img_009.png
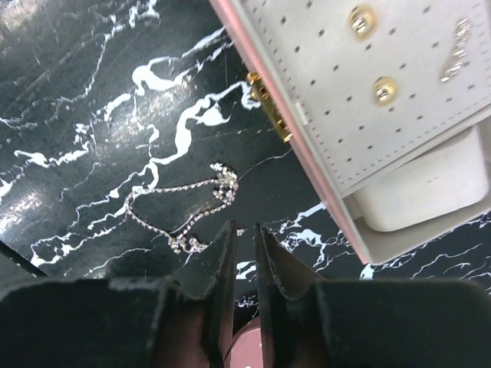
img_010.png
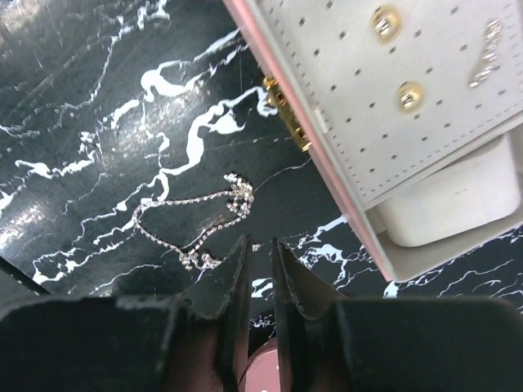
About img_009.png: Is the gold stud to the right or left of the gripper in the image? Right.
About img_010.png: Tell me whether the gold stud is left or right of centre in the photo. Right.
